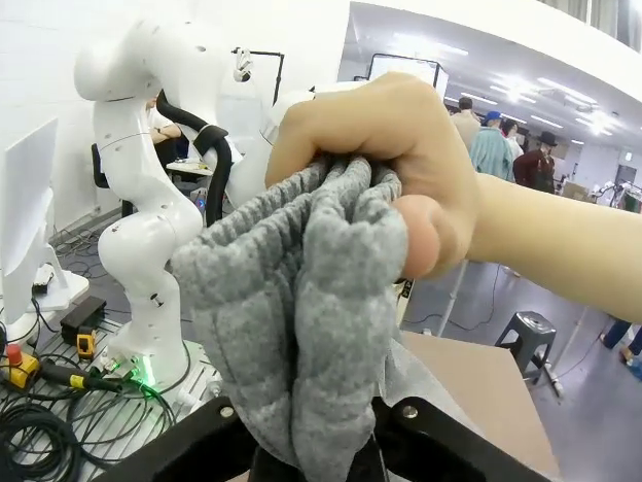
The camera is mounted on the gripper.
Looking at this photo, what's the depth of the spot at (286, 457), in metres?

approximately 0.078 metres

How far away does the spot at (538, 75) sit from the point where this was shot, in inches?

approximately 165.0 inches

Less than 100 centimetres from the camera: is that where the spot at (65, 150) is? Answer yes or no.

no

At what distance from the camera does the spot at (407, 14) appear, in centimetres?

approximately 351.6 centimetres

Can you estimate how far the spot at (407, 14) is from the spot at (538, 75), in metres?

approximately 2.166 metres

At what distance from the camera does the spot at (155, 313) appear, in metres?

approximately 0.673 metres

